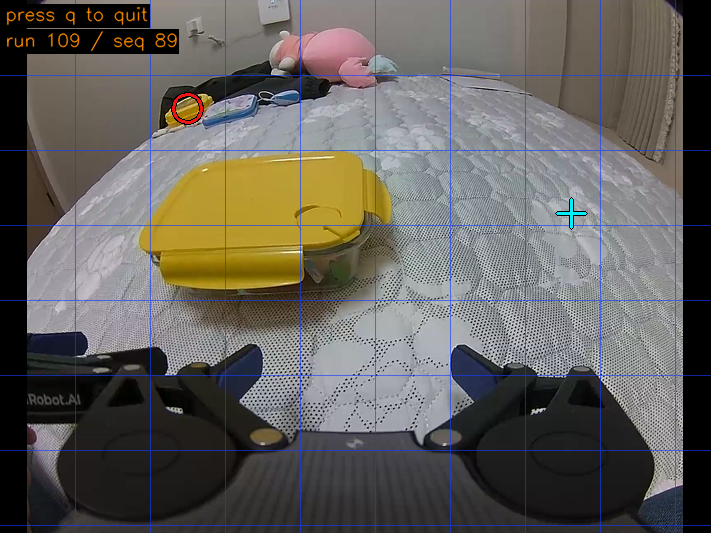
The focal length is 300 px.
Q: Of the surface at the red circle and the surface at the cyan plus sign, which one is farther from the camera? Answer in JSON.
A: {"answer": "surface at the red circle"}
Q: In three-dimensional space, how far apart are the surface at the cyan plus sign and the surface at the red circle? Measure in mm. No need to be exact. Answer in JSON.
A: {"answer_mm": 965}
